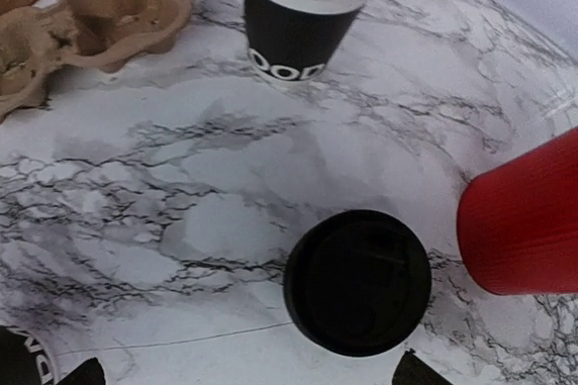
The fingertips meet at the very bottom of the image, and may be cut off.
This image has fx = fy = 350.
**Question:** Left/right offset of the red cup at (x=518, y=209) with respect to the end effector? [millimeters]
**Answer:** 172 to the right

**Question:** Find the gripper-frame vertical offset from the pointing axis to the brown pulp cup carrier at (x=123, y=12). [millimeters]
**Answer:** 125 up

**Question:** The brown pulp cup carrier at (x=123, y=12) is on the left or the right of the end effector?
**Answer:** left

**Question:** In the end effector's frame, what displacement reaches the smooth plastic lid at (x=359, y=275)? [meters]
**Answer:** 0.063 to the right; 0.030 down; 0.090 forward

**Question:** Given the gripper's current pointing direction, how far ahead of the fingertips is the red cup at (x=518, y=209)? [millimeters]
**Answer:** 93

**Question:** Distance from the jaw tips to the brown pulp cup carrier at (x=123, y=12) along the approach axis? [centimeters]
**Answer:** 23.9

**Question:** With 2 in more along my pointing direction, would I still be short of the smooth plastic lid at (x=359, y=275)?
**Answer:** yes

